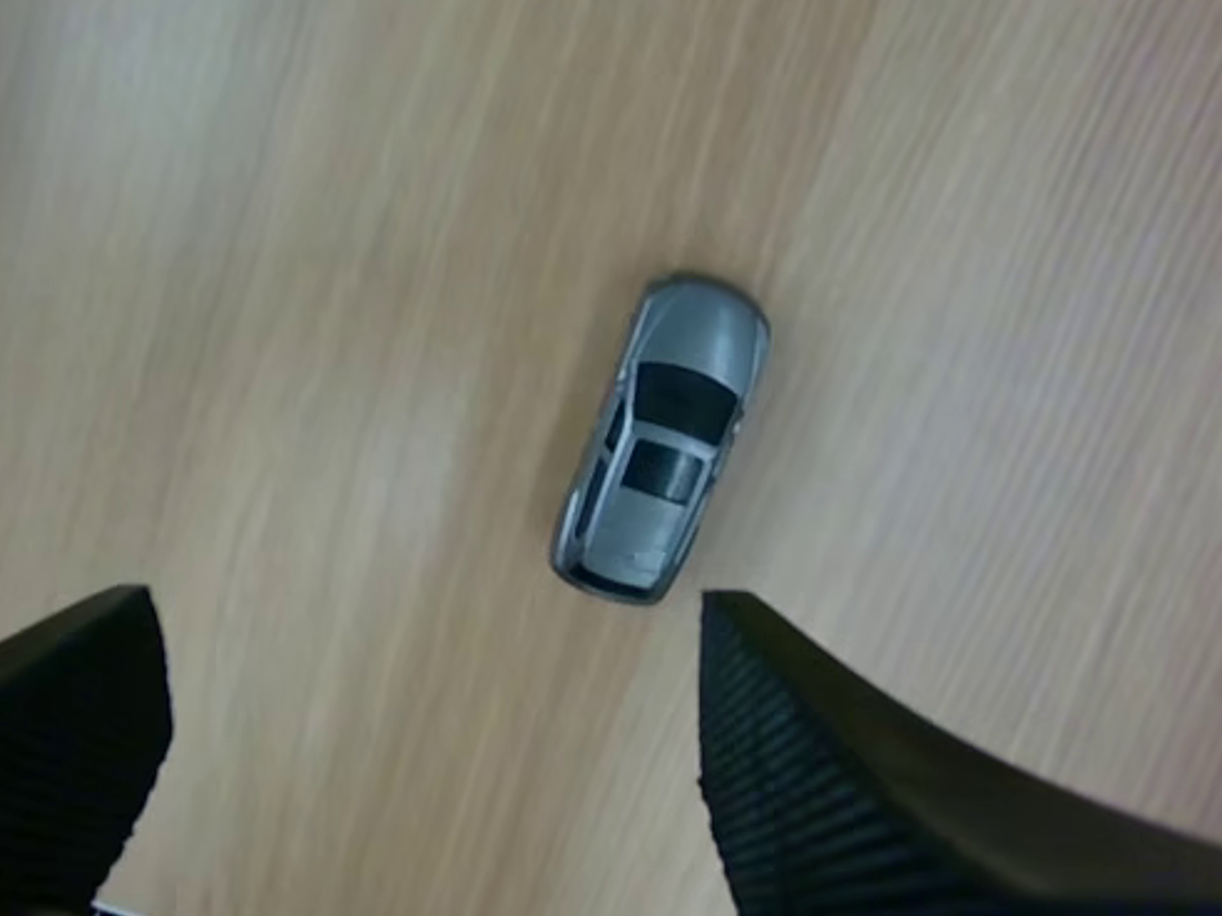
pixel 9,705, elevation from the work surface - 12 cm
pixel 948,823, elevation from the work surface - 14 cm
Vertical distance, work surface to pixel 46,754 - 12 cm
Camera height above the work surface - 20 cm
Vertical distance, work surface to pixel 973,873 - 15 cm
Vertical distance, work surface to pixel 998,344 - 0 cm
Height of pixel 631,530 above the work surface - 2 cm
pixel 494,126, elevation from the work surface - 0 cm
